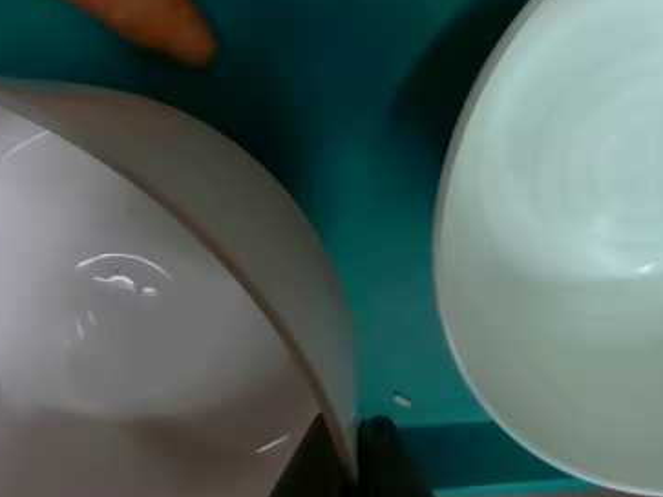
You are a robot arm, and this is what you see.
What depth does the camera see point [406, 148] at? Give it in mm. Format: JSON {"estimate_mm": 141}
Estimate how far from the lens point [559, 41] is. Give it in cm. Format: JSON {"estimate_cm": 12.9}
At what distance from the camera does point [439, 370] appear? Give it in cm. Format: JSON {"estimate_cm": 16.6}
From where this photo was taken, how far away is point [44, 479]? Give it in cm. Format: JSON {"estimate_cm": 14.1}
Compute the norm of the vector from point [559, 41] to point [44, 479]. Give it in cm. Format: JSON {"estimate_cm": 15.5}
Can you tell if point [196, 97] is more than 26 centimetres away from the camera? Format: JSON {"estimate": false}
